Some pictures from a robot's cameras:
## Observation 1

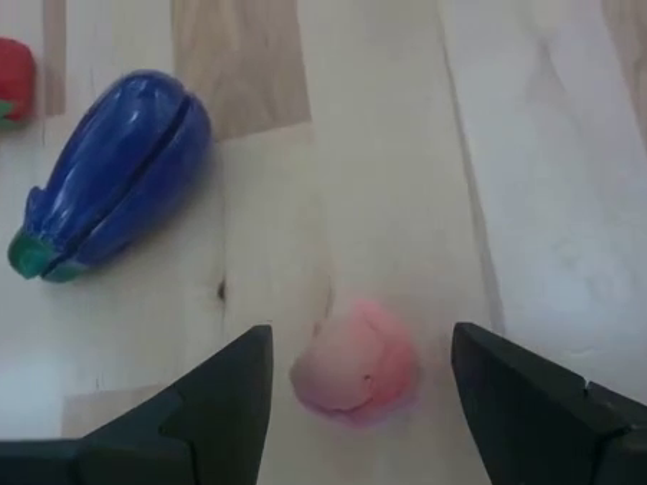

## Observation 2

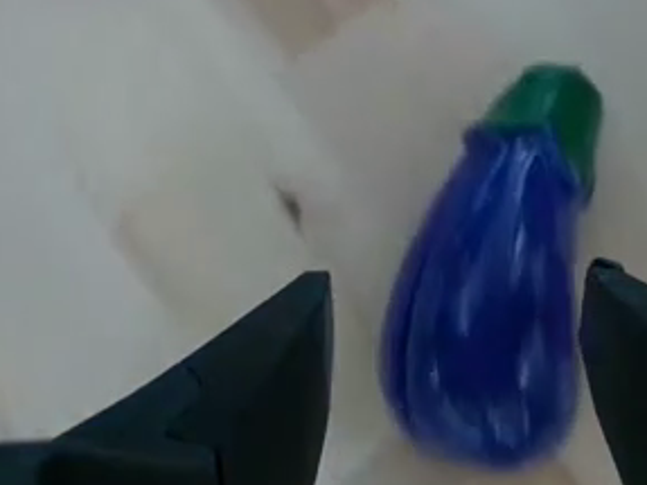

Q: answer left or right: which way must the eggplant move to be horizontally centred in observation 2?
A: left
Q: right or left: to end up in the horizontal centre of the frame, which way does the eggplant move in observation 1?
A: right
